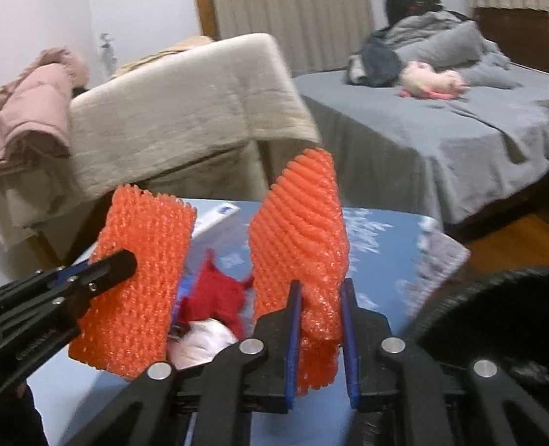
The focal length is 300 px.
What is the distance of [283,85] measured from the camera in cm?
65.3

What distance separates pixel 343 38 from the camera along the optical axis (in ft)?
7.859

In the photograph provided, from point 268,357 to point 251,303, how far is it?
10.63 inches

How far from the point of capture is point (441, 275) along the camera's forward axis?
1.316ft

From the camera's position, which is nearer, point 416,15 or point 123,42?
point 416,15

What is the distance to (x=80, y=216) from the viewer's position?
1.593 metres

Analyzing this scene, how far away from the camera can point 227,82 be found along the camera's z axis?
670 mm

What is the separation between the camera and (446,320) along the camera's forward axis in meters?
0.242

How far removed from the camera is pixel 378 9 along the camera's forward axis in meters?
2.319

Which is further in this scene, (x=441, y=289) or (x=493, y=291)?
(x=441, y=289)

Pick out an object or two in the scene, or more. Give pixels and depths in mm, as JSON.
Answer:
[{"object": "beige blanket", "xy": [183, 112], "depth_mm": 684}, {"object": "black-lined trash bin", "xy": [546, 368], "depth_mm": 221}, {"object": "pale crumpled wad", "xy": [207, 338], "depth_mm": 263}, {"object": "grey bed", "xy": [443, 132], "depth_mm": 753}]

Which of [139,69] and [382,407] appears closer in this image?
[382,407]

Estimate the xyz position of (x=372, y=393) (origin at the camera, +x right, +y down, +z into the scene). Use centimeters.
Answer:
(2.2, 4.2, 6.2)

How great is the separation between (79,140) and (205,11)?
84.50 inches

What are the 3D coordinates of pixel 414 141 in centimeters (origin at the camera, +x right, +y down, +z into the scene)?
(38.4, -22.7, 75.3)

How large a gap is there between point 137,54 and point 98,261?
2684 mm

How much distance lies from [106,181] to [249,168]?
126.2cm

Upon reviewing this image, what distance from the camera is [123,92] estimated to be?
62.6 cm
